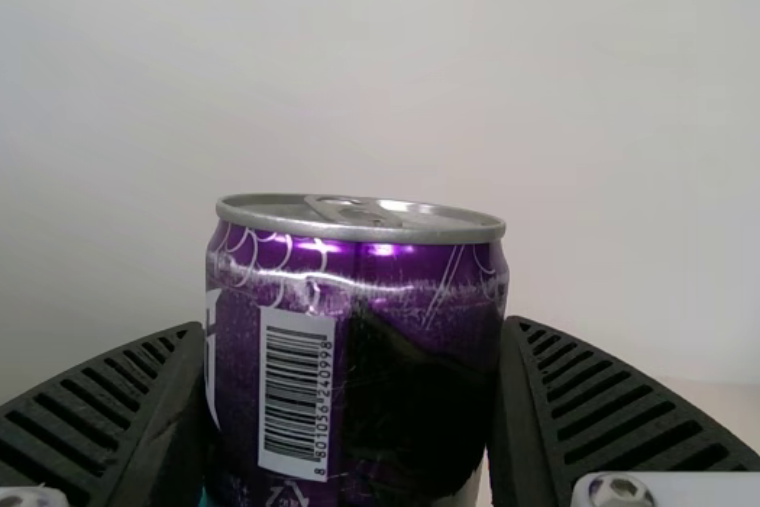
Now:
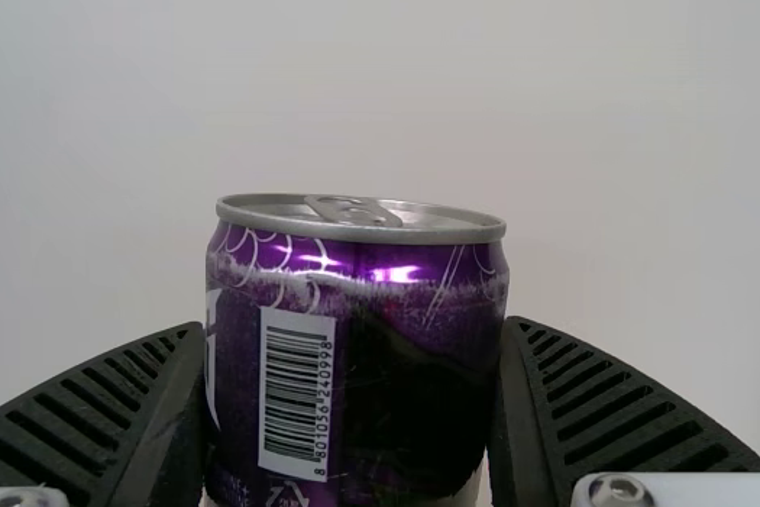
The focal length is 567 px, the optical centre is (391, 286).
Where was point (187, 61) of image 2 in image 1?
[442, 175]
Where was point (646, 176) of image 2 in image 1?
[700, 237]
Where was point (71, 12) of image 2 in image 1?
[383, 150]
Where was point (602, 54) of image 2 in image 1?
[686, 177]
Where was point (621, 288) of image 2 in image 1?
[672, 292]
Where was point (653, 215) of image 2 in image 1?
[700, 257]
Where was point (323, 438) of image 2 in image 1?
moved
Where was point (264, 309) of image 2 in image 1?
moved
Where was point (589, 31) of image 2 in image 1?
[680, 165]
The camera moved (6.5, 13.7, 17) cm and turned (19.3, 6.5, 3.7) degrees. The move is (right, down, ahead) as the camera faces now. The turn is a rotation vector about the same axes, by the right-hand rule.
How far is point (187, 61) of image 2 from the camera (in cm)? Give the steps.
Match in image 1: (442, 175)
Lens distortion: small
Without the rotation = (442, 175) rotated by (-19.3, -6.5, -3.7) degrees = (376, 367)
Shift in y = 367 − 61 = 306 px
Pixels from centre = 367 − 286 = 81 px
Depth = (focal length × move down − pixels from centre × move ahead) / shift = (567 × 13.7 − 81 × 17) / 306 = (7767.9 − 1377) / 306 = 6390.9 / 306 = 20.9 cm
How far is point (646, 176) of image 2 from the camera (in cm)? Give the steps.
Match in image 1: (700, 237)
Lens distortion: small
Without the rotation = (700, 237) rotated by (-19.3, -6.5, -3.7) degrees = (629, 411)
Shift in y = 411 − 176 = 235 px
Pixels from centre = 411 − 286 = 125 px
Depth = (focal length × move down − pixels from centre × move ahead) / shift = (567 × 13.7 − 125 × 17) / 235 = (7767.9 − 2125) / 235 = 5642.9 / 235 = 24.0 cm
